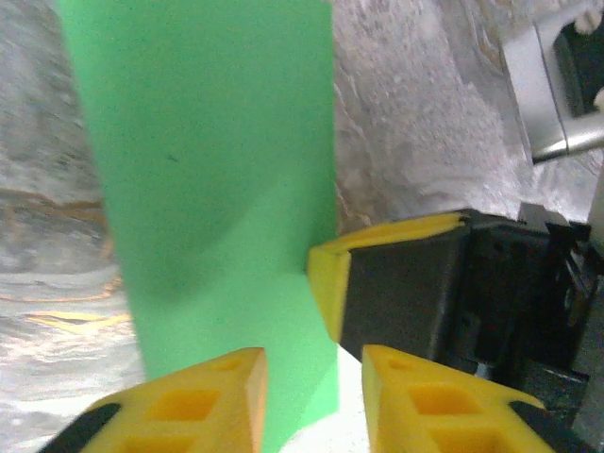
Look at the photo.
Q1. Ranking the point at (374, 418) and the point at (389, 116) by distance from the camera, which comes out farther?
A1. the point at (389, 116)

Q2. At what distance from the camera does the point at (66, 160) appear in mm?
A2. 109 millimeters

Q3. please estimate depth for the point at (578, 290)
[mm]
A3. 91 millimeters

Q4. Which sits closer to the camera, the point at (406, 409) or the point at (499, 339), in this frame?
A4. the point at (406, 409)

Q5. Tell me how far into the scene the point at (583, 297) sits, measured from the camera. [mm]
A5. 88 millimeters

